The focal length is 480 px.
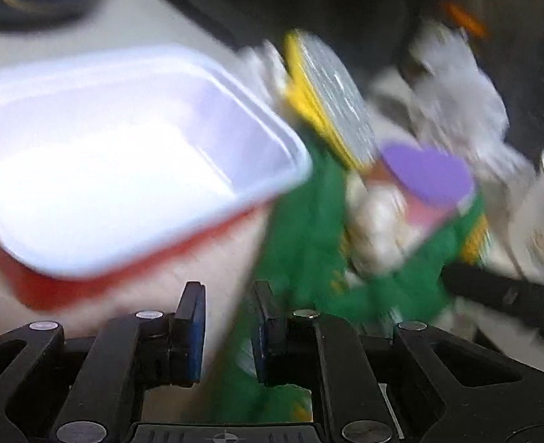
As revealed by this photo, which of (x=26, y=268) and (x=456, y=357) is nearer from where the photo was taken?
(x=456, y=357)

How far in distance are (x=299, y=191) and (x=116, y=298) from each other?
130 mm

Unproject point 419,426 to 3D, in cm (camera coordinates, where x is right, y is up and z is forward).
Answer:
(2.6, -3.6, 7.7)

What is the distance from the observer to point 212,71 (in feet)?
0.942

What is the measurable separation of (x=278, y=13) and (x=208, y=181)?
0.178 m

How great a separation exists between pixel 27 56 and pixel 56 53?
24mm

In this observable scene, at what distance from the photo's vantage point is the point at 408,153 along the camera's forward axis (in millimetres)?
376

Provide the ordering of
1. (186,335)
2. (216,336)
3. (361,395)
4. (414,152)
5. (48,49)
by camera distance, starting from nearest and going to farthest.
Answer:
(361,395) < (186,335) < (216,336) < (48,49) < (414,152)

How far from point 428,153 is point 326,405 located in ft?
1.157

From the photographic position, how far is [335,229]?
0.279m

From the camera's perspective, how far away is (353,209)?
28.1 centimetres

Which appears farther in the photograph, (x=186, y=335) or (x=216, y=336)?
(x=216, y=336)

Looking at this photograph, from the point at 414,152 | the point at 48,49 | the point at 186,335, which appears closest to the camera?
the point at 186,335

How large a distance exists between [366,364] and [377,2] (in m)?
0.368

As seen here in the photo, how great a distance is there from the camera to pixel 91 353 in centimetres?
8.2

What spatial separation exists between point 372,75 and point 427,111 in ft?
0.212

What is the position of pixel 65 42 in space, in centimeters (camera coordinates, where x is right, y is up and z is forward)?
(-16.0, 13.7, 33.4)

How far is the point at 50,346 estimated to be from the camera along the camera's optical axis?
83 mm

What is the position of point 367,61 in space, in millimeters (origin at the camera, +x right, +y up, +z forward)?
(90, 144, 425)

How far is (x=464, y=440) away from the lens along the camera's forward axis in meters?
0.060

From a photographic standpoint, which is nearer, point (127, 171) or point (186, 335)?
point (186, 335)

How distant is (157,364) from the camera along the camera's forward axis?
0.316ft

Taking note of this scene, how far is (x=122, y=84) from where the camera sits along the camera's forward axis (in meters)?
0.259
